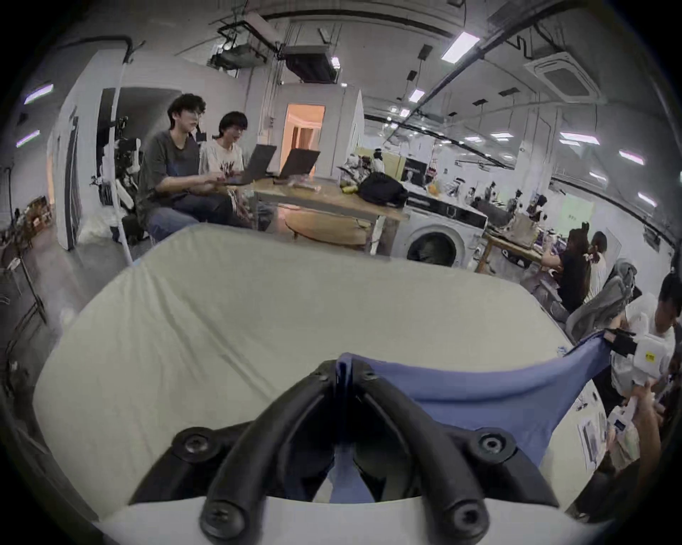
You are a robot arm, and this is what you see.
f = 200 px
Quick one: depth of point (232, 318), in millimetres? Number only. 440
depth from camera for point (168, 321)
I need it in millimetres. Number only. 370
How far is point (203, 268) away from point (422, 226), in millimetres? Number only. 1146
How much more depth does point (422, 226) have than point (344, 326), in millimetres? Number only. 649
Report the depth value at point (215, 276). I need it in millimetres. Number only. 555
